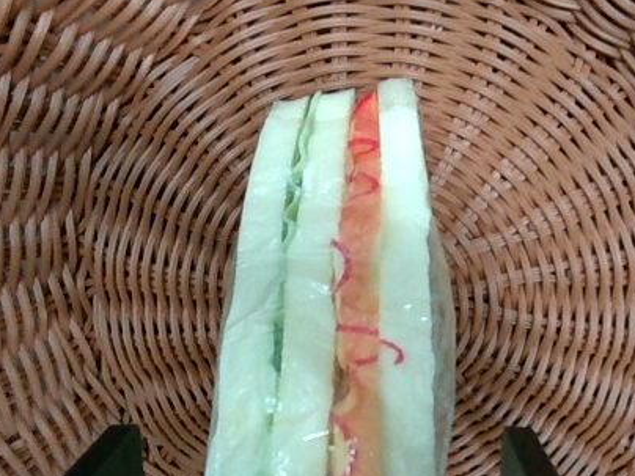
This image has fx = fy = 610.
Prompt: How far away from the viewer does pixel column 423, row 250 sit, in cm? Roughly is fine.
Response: 15

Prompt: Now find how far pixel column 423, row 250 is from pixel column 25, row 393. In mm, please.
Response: 153

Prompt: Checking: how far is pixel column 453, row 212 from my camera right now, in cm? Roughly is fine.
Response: 21

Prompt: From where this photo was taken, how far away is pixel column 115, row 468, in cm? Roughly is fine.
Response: 14

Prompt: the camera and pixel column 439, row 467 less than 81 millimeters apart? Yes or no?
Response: no

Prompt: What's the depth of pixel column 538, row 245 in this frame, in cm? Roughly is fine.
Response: 20

